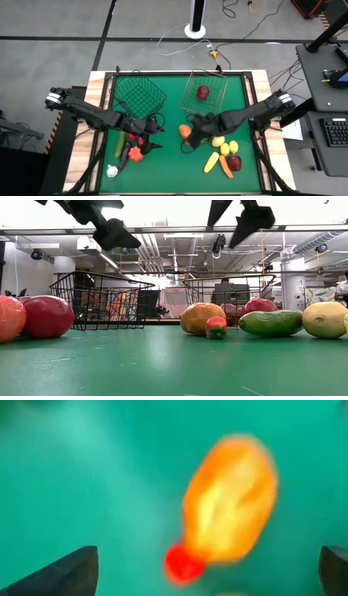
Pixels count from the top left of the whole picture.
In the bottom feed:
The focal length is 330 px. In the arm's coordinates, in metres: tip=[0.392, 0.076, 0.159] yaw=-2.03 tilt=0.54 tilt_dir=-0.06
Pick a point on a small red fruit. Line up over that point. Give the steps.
Small red fruit: at (183, 563)
Going straight down, the gripper lands at: (240, 558)
Error right in the picture ≈ -0.044 m
Error up in the picture ≈ -0.004 m
Picture right, in the arm's axes = (cos(yaw), sin(yaw)) = (cos(-2.03), sin(-2.03)) = (-0.443, -0.896)
Picture up, in the arm's axes = (-sin(yaw), cos(yaw)) = (0.896, -0.443)
Move = error right · picture right + error up · picture up = -0.044 · (-0.443, -0.896) + (-0.004) · (0.896, -0.443) = (0.016, 0.041) m
New position = tip + move = (0.392, 0.076) + (0.016, 0.041) = (0.408, 0.117) m
Distance to move = √(0.016² + 0.041²) = 0.044 m
Already lined up (within 0.02 m)? 0.044 ≥ 0.02, so no
